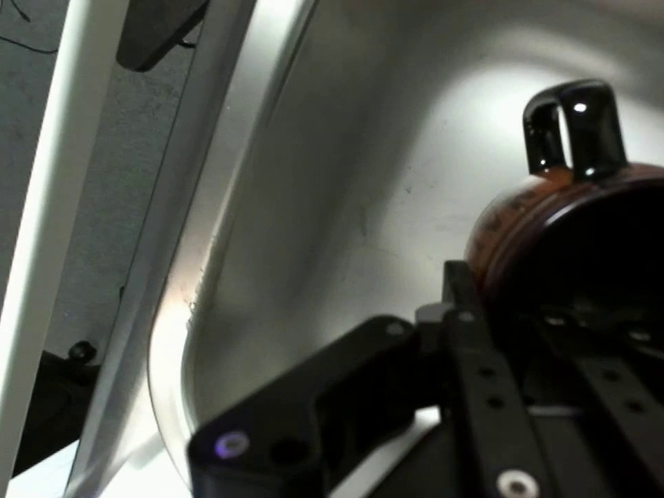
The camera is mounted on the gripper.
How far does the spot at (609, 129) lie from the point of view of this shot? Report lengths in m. 0.149 metres
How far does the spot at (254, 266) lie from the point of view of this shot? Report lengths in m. 0.336 metres
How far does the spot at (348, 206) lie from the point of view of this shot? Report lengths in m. 0.395 metres
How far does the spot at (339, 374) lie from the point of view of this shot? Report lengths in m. 0.103 metres
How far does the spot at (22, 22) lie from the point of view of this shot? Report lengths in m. 1.483 metres
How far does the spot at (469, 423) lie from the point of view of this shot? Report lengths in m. 0.082 metres
